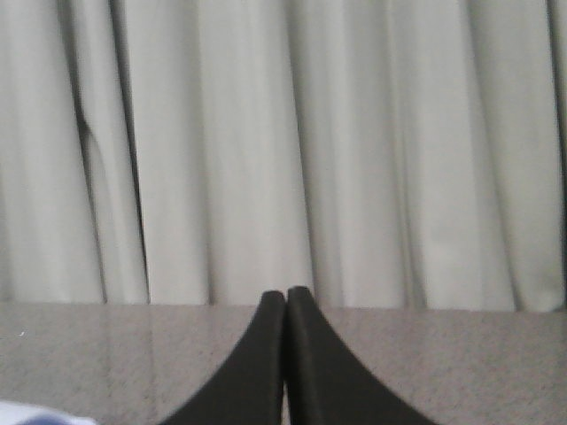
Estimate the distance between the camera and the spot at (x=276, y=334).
8.9 cm
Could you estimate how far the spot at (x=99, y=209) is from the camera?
70.0 cm
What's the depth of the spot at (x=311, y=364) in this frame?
7.8 cm
